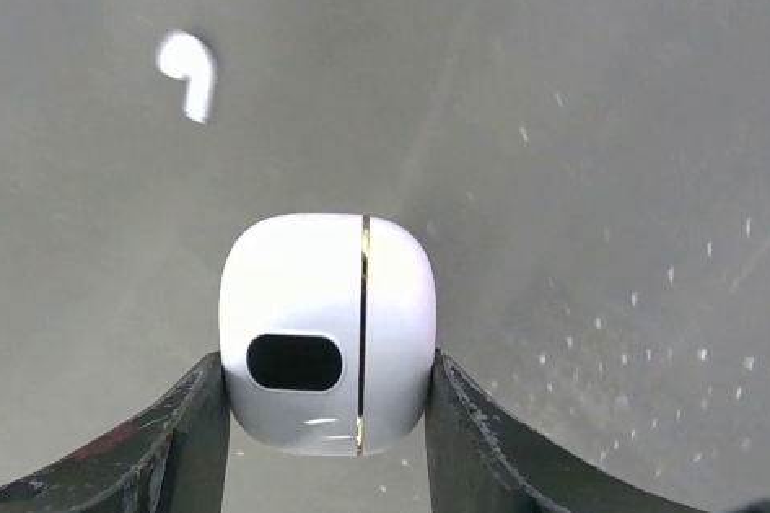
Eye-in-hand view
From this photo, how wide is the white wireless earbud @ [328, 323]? 1.7 inches
